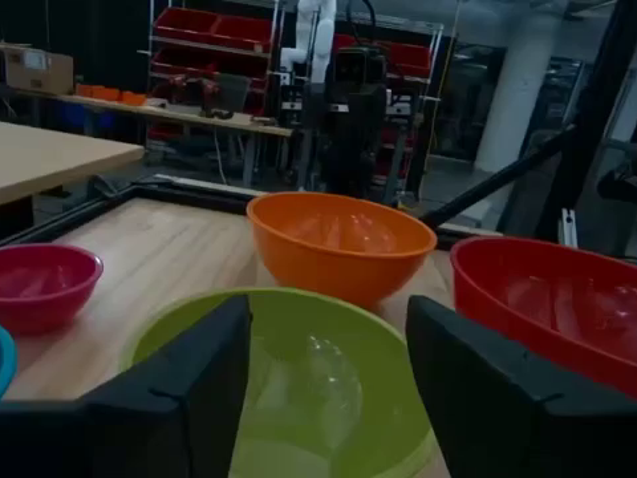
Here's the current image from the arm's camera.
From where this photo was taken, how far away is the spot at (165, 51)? 379.3 cm
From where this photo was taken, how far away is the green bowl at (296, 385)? 33.9 cm
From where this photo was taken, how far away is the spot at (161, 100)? 324.0 cm
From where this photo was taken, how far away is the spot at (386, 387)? 30.4 cm
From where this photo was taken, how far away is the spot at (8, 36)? 340.6 cm
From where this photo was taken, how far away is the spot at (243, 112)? 346.6 cm
